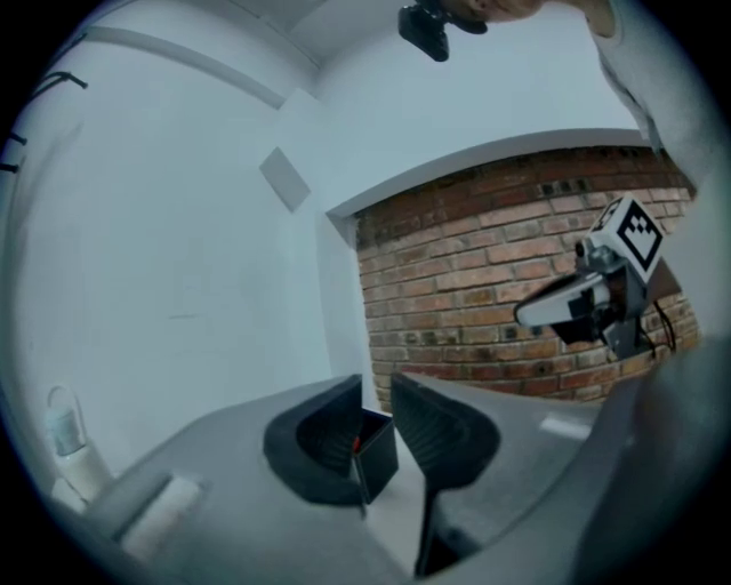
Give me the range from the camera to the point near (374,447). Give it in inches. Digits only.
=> 6.9
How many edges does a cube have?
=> Twelve edges
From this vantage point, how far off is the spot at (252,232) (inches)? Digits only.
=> 19.5
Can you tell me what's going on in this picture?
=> A fisheye view shows a black two-jaw gripper around a small dark box over a grey surface, with a second device and part of a person nearby in a white room.
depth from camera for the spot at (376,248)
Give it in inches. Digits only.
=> 25.5
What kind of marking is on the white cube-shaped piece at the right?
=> It has a black and white square marker pattern, like a simple pixelated code.
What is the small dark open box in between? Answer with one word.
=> Jaws
